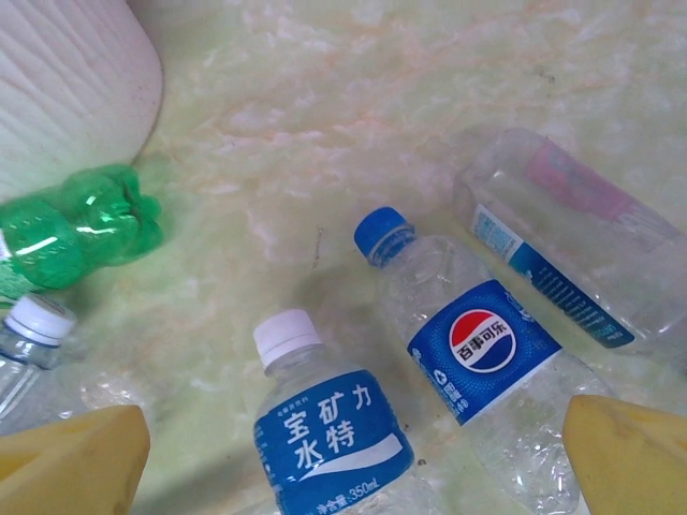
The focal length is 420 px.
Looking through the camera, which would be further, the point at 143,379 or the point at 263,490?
the point at 143,379

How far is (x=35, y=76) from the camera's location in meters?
0.223

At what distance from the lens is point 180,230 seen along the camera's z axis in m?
0.284

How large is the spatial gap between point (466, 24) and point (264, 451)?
309mm

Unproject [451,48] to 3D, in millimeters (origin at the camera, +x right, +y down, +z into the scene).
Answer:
(75, -150, 298)

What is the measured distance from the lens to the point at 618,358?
0.215 m

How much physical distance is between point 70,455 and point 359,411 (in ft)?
0.393

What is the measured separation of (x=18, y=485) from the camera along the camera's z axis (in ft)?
0.201

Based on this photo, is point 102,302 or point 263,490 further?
point 102,302

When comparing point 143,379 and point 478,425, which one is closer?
point 478,425

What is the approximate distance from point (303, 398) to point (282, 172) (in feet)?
0.539

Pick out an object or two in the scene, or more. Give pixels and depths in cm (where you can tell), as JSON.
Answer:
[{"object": "white-capped bottle", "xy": [327, 430], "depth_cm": 16.7}, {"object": "flat clear bottle", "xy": [569, 259]}, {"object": "blue-capped bottle", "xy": [483, 355], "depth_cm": 17.1}]

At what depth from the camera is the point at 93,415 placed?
0.276 feet

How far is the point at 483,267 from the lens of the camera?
196 mm

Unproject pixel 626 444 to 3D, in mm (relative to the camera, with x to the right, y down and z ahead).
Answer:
(49, 33, 73)

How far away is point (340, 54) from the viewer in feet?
1.026

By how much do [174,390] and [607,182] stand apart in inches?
10.12

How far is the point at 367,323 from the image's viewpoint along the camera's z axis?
0.242 metres
